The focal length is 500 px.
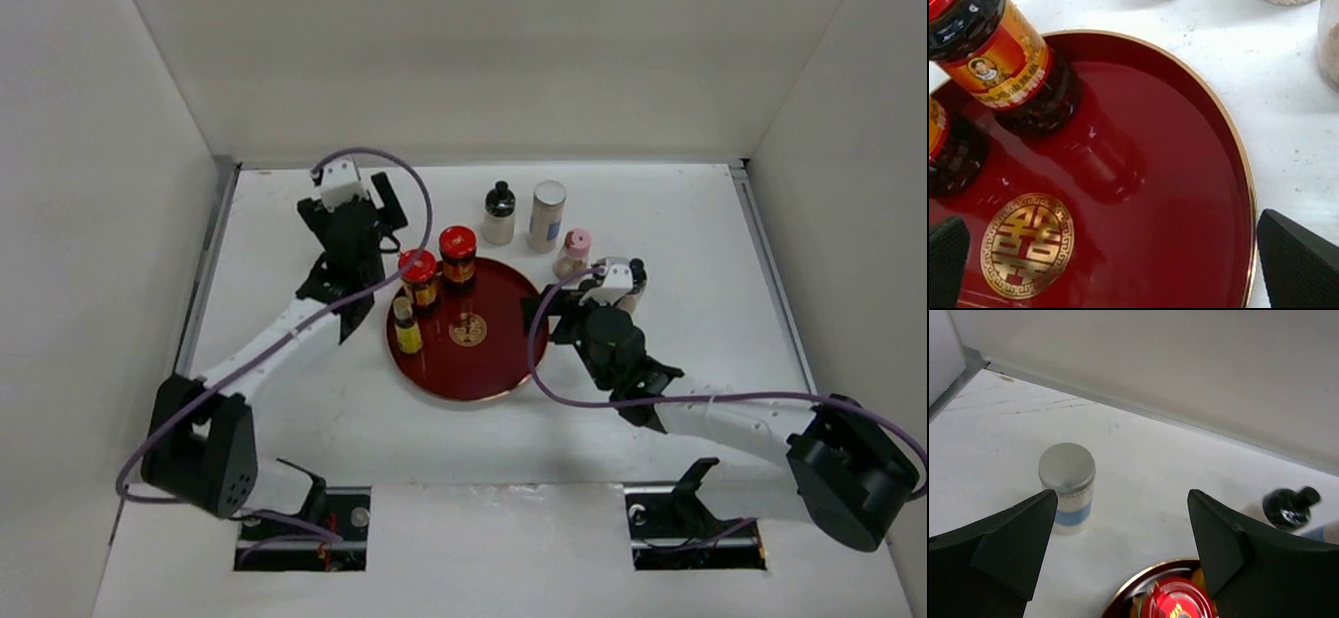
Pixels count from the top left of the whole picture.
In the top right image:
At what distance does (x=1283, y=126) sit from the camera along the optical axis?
0.964 ft

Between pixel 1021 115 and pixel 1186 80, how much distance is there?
110 mm

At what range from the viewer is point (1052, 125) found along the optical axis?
34.2cm

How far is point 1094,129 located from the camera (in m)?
0.340

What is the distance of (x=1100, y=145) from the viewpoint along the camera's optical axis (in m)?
0.333

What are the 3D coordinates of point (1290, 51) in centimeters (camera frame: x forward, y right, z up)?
(31.3, 9.8, 6.5)

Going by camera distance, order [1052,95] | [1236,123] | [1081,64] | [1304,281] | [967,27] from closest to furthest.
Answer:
[1304,281] < [967,27] < [1236,123] < [1052,95] < [1081,64]

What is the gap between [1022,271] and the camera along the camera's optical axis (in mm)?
313

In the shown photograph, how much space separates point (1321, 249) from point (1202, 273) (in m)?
0.167

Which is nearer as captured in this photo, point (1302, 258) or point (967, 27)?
point (1302, 258)

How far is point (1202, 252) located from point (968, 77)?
167 mm

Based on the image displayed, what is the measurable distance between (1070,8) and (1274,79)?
18.5 cm

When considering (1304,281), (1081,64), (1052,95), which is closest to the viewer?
(1304,281)

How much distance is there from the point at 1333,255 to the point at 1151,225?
0.635 ft

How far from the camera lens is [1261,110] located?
11.96 inches

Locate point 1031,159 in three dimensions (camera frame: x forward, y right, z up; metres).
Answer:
(0.349, -0.072, -0.004)

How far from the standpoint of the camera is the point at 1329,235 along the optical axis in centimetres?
25.9

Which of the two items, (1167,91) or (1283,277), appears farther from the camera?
(1167,91)

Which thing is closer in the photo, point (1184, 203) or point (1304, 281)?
point (1304, 281)

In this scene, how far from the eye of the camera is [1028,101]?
31.9cm

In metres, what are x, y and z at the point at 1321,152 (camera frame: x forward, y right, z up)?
(0.279, 0.105, 0.001)

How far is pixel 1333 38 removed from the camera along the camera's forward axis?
10.11 inches

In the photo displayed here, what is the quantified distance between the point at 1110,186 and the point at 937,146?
0.386 feet
